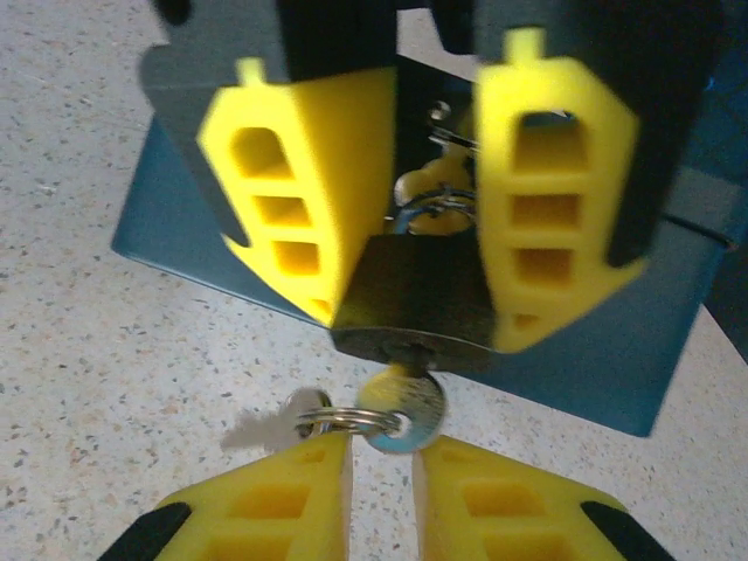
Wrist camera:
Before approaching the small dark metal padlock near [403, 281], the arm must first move 0.004 meters to the right and 0.035 meters up.
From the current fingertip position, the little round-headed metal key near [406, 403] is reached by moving 0.004 meters to the right, 0.017 meters up and 0.004 meters back.
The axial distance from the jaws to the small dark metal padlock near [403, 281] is 0.009 meters.
